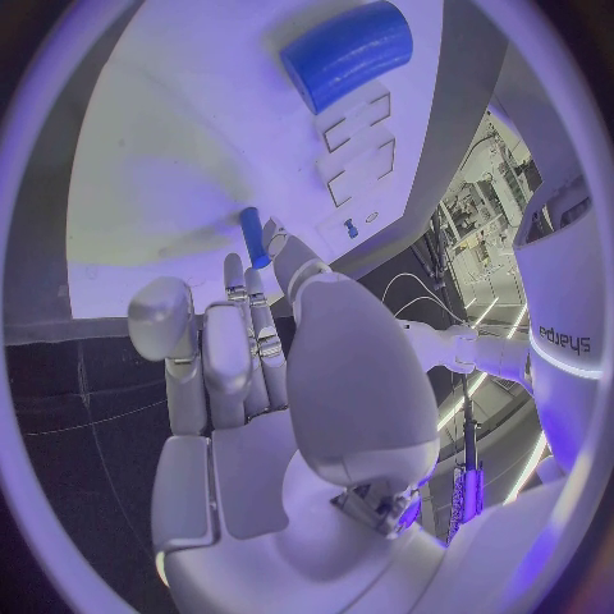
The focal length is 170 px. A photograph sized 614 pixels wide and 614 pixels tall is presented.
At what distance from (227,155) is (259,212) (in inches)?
2.43

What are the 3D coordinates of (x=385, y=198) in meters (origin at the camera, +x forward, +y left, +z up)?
(0.215, -0.124, 0.125)

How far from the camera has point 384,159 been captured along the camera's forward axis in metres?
0.12

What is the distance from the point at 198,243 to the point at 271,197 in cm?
7.7

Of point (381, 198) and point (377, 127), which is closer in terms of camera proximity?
point (377, 127)

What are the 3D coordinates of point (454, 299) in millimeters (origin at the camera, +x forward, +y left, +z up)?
(1046, -1224, 41)

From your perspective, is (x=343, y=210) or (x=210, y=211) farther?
(x=343, y=210)

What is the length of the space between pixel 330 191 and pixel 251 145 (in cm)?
7.3

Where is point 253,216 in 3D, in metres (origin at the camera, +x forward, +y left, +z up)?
(0.127, 0.037, 0.057)

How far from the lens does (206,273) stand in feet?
0.61

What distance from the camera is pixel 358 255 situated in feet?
1.34

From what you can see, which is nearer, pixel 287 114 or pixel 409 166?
pixel 287 114

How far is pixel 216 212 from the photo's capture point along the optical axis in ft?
0.41

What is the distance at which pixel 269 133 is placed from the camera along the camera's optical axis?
9.0 cm

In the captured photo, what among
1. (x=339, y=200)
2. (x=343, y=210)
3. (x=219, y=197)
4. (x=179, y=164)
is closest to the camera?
(x=179, y=164)

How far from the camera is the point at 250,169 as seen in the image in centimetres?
10.8

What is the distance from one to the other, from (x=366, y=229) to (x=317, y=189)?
16.4 centimetres

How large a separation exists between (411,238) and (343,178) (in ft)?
1.77

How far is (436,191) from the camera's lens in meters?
0.27

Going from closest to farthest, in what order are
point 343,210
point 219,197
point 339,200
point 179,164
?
point 179,164
point 219,197
point 339,200
point 343,210

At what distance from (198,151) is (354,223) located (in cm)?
21.7

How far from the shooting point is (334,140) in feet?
0.33

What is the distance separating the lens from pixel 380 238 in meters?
0.37
